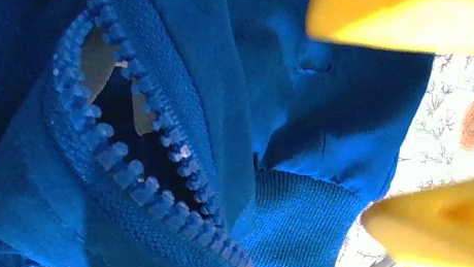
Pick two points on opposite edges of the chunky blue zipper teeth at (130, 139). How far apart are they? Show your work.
Physical size ≈ 1.8 cm
Endpoints: (96, 159), (174, 114)
Size in pixels = sqrt((174 - 96)^2 + (159 - 114)^2) = 90 px
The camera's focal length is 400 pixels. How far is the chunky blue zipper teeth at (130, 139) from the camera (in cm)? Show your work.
Distance from the camera = focal length * physical size / size in pixels = 400 * 1.8 / 90 = 8.0 cm
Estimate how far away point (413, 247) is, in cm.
7.1
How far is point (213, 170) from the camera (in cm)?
8.7
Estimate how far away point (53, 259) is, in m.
0.085
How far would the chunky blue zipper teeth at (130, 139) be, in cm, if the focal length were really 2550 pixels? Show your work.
Distance from the camera = focal length * physical size / size in pixels = 2550 * 1.8 / 90 = 51.0 cm
